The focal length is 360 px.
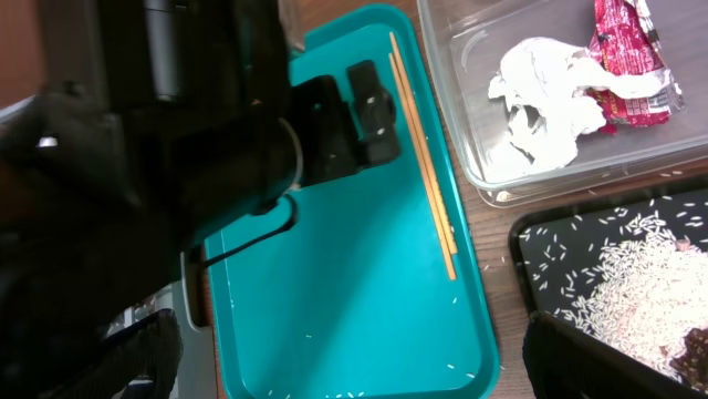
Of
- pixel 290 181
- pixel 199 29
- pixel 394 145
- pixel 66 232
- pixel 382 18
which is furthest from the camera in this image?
pixel 382 18

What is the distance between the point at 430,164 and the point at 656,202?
0.604ft

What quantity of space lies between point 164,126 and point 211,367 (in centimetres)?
38.5

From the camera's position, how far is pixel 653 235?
28.3cm

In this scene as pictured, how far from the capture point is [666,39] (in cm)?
29.3

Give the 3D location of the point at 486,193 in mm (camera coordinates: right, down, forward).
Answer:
(126, -4, 335)

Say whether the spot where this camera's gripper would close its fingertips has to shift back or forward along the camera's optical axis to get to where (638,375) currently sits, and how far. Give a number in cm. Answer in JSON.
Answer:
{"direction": "back", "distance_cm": 3.4}

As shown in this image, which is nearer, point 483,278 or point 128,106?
point 128,106

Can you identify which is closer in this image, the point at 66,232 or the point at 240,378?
the point at 66,232

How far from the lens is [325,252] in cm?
39.2

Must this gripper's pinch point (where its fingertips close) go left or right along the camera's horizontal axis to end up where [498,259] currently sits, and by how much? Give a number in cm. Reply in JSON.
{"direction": "right", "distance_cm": 13.5}

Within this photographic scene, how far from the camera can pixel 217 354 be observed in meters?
0.432

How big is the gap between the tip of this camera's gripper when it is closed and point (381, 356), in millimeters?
291

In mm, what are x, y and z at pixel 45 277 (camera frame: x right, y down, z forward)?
(-88, 23, 102)

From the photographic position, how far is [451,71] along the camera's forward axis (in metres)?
0.357

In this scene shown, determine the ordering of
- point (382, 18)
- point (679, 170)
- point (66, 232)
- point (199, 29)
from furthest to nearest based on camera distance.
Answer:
point (382, 18)
point (679, 170)
point (199, 29)
point (66, 232)

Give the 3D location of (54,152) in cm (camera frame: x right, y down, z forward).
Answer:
(-10.9, -1.7, 13.0)

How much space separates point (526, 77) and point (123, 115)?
0.961ft

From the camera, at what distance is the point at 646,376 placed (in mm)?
61

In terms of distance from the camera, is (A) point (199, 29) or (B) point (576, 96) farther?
(B) point (576, 96)

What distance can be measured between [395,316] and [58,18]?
0.328 metres

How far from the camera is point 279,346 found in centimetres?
40.1

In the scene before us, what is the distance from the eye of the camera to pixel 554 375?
81 millimetres

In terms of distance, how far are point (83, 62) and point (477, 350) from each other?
343 millimetres

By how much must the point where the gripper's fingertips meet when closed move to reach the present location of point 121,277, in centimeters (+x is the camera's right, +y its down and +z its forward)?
(-7.8, -0.8, 2.6)

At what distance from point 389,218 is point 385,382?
162 mm

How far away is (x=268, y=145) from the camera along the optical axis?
0.621ft
